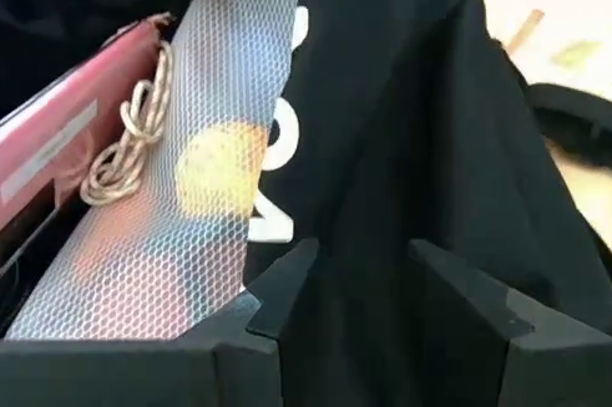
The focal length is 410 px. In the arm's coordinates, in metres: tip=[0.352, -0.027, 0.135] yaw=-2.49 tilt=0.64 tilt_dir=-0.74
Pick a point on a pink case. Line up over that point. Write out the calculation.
Pink case: pixel (34, 172)
Going straight down, the gripper lands at: (372, 269)
Gap right in the image ≈ -0.148 m
Gap up in the image ≈ 0.042 m
Image right, in the arm's axes = (cos(yaw), sin(yaw)) = (cos(-2.49), sin(-2.49)) = (-0.795, -0.606)
Image up, in the arm's axes = (-sin(yaw), cos(yaw)) = (0.606, -0.795)
Move = gap right × image right + gap up × image up = -0.148 × (-0.795, -0.606) + 0.042 × (0.606, -0.795) = (0.143, 0.056) m
New position = tip + move = (0.352, -0.027) + (0.143, 0.056) = (0.495, 0.029) m
Distance to move = √(0.143² + 0.056²) = 0.154 m
Lined up before moving (within 0.02 m)? 0.154 ≥ 0.02, so no
